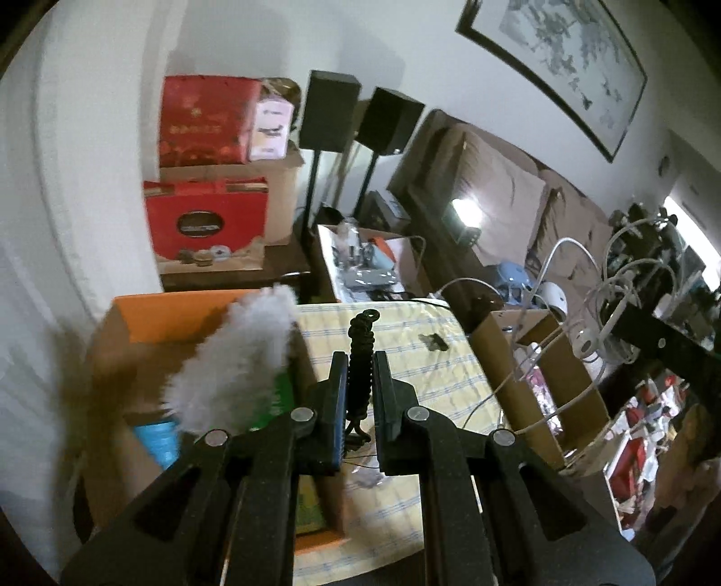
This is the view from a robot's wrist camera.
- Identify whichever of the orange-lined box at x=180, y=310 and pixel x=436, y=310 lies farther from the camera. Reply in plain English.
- Pixel x=436, y=310 is the more distant one.
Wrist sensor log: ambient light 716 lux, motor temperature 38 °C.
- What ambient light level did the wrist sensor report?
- 716 lux
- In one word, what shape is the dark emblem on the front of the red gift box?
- Oval
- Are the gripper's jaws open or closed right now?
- Slightly open
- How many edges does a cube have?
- A cube has twelve edges.
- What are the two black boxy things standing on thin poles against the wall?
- Speakers on stands
